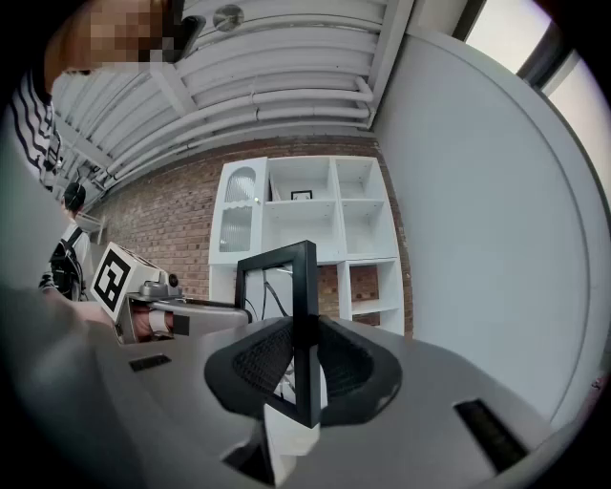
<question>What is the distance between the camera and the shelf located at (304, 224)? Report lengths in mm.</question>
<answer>975 mm</answer>
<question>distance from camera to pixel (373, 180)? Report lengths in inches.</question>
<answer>34.2 in</answer>
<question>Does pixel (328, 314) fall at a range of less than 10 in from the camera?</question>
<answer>nope</answer>
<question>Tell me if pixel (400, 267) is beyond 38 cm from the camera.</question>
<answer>yep</answer>
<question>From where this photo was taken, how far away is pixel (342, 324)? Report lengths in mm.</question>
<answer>90 mm</answer>
